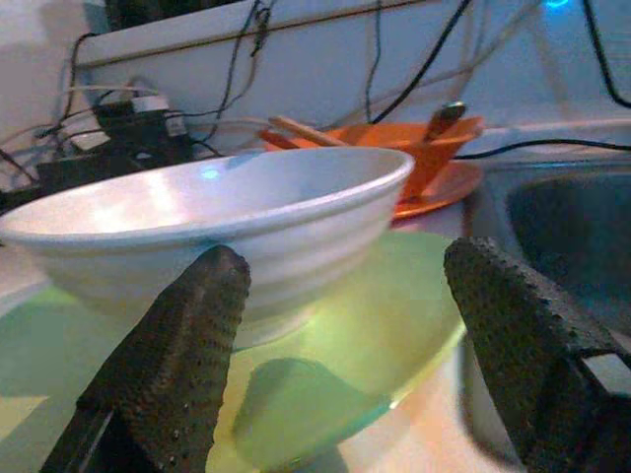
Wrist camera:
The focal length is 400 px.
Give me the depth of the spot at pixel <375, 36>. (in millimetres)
Around 498 mm.
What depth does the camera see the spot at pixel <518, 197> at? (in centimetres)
Around 37.9 cm.
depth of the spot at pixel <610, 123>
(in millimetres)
Around 453 mm.
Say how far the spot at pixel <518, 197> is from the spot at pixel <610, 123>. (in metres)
Around 0.189 m.
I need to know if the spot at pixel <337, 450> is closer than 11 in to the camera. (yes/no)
Yes.
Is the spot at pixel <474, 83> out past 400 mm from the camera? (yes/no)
Yes.
